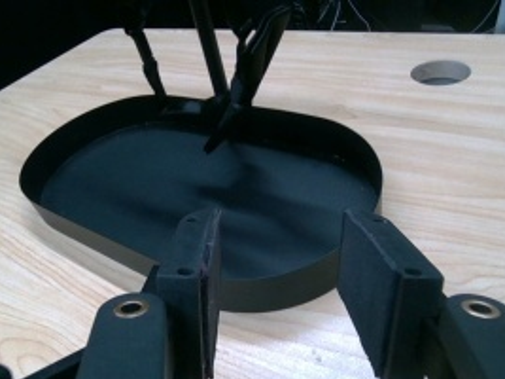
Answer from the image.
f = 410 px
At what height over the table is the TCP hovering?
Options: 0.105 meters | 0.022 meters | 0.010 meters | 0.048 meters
0.105 meters

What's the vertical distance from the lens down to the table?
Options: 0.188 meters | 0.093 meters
0.188 meters

